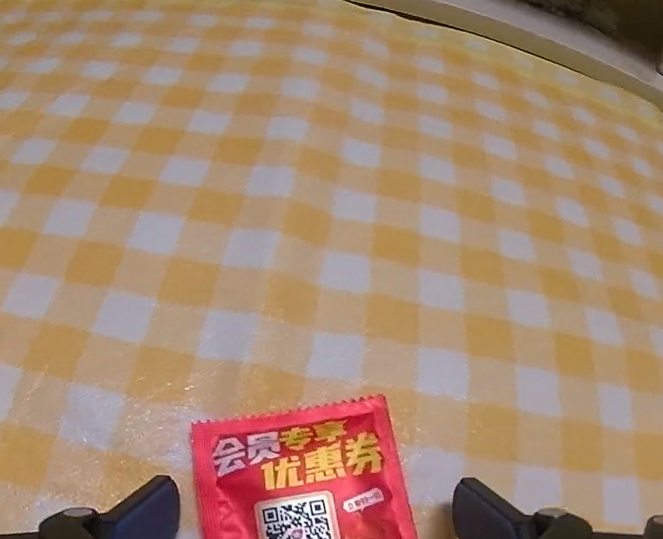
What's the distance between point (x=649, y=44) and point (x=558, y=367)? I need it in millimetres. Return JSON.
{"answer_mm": 568}
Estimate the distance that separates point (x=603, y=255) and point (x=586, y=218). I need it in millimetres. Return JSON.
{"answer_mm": 27}
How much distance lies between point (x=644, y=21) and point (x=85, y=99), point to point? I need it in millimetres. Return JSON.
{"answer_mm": 633}
